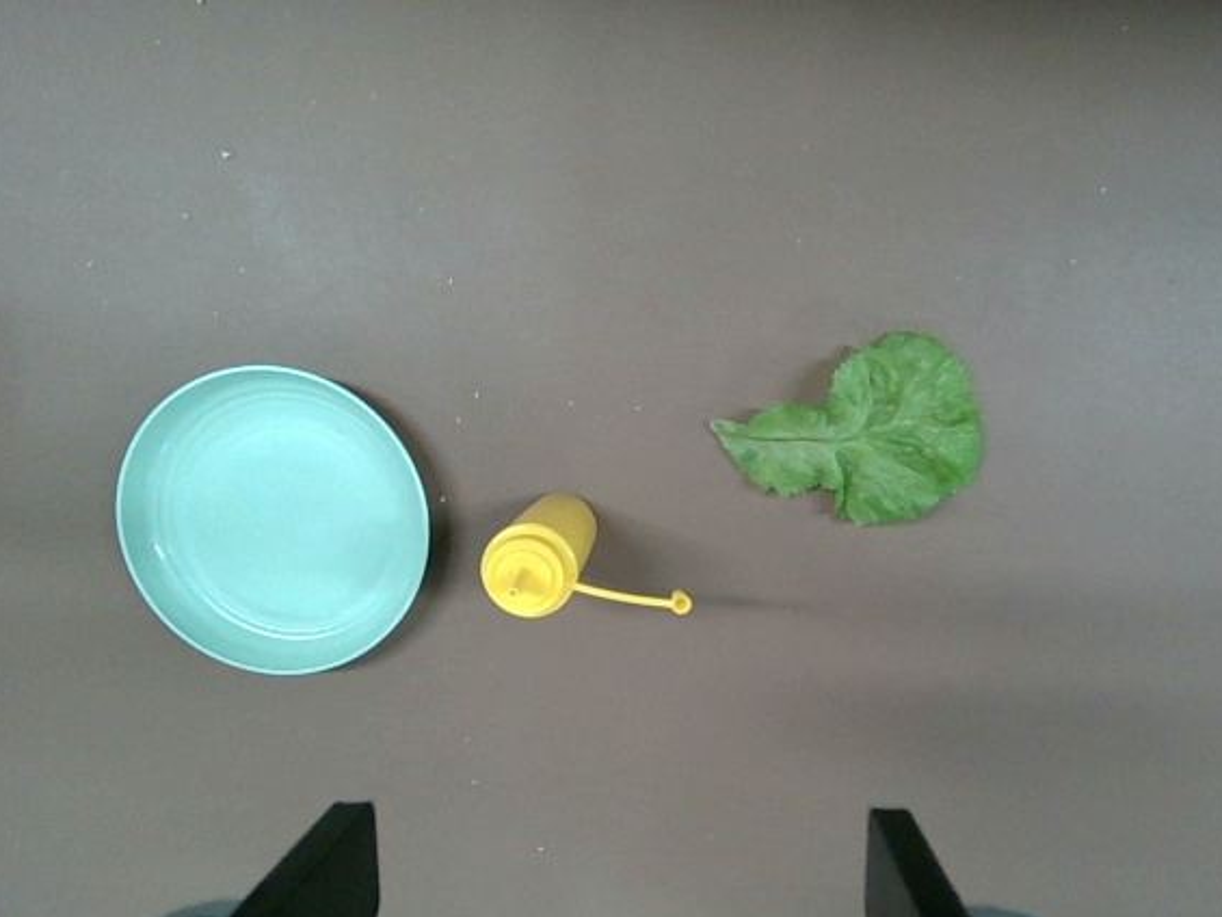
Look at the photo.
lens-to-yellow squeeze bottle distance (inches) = 15.8
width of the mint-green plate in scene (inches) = 7.8
